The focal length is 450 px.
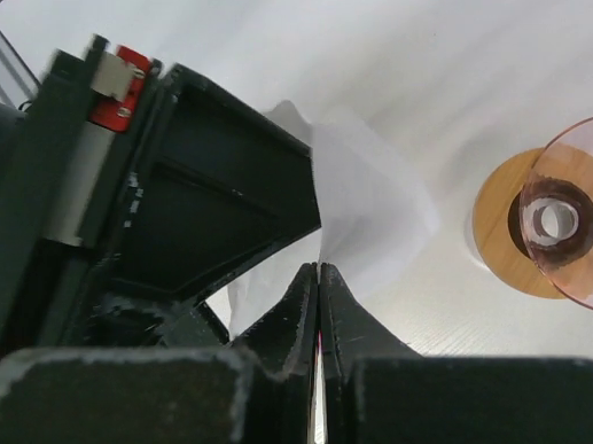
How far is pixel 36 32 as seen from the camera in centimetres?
62.2

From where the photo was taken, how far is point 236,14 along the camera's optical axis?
0.564 meters

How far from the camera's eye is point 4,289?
0.101 metres

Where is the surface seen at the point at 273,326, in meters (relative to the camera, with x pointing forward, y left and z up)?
(0.090, 0.004, -0.021)

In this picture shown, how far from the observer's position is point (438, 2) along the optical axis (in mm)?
513

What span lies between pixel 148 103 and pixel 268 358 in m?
0.073

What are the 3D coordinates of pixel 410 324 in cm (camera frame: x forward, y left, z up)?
(49.0, -12.6, -11.3)

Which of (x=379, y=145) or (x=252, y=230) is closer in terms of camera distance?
(x=252, y=230)

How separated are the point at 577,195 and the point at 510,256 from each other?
0.227ft

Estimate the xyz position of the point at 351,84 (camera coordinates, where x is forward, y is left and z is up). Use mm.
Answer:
(526, -65, 163)

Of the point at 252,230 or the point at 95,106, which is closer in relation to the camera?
the point at 95,106

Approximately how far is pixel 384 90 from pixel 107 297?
0.454 m

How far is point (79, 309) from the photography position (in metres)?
0.115

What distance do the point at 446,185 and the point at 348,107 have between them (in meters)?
0.146

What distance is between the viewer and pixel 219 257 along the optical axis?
5.78 inches

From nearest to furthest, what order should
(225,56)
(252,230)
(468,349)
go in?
(252,230) < (468,349) < (225,56)

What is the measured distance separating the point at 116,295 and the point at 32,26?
0.648m

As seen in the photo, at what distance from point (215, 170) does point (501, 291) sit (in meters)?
0.426

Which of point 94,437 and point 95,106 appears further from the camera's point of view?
point 95,106

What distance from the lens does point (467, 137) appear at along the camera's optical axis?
0.494 meters

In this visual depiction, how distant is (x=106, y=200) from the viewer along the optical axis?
0.374 ft

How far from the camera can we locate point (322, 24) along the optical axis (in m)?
0.540

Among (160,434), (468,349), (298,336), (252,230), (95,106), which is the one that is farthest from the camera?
(468,349)
